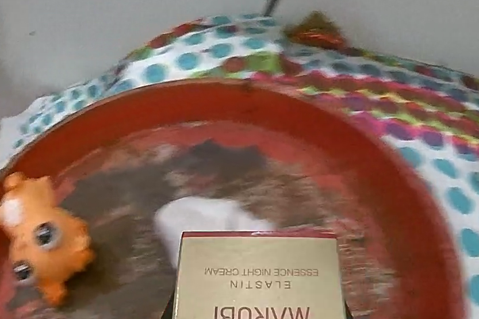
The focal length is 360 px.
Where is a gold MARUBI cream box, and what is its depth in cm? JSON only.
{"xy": [258, 315], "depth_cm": 8.2}
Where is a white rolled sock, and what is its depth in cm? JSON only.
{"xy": [202, 218], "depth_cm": 19.3}
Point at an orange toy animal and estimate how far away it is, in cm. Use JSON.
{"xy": [47, 243], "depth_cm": 17.4}
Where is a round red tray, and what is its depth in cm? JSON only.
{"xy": [421, 235], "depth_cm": 19.7}
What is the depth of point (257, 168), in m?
0.26
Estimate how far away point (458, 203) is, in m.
0.24
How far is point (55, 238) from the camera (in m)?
0.18
